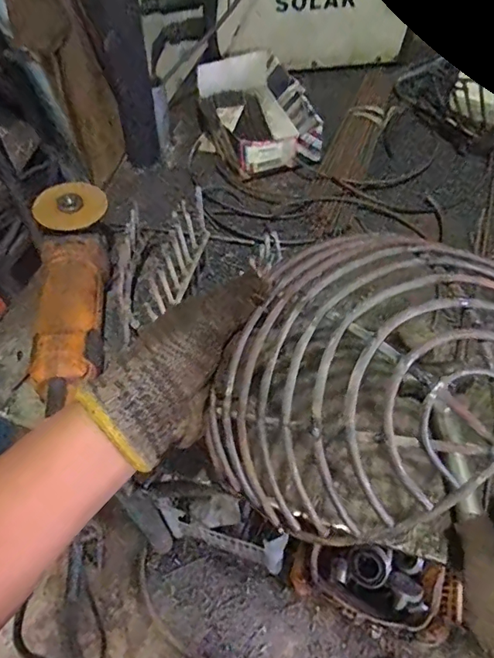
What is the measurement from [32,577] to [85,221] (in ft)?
1.253

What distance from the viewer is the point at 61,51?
3.416ft

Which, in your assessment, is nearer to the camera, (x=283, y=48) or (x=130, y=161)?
(x=130, y=161)

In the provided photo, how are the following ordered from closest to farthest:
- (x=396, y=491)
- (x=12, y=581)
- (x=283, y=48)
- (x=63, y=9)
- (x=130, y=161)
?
(x=12, y=581)
(x=396, y=491)
(x=130, y=161)
(x=283, y=48)
(x=63, y=9)

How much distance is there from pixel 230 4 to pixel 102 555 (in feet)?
3.990

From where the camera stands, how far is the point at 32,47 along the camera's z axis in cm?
102.3

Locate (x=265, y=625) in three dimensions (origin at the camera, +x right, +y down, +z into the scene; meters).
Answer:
(0.043, 0.696, 1.162)

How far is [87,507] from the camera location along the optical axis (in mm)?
323

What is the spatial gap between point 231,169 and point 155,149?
4.80 inches

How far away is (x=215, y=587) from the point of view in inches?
47.61

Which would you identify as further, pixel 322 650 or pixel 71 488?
pixel 322 650

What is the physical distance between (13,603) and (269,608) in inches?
40.30

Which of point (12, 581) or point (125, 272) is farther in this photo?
point (125, 272)

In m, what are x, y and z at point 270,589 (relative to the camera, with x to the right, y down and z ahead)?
(0.057, 0.626, 1.188)

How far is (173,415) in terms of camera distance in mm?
331

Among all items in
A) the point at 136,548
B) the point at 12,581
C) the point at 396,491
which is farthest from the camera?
the point at 136,548

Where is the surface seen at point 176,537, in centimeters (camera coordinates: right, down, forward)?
(-17.7, 52.8, 125.1)

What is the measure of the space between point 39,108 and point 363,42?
86.5cm

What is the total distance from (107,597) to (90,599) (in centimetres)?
4.0

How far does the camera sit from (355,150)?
0.728 meters

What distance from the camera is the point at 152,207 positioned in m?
0.720

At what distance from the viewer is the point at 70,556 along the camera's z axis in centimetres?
122.5

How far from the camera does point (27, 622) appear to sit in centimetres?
116.9
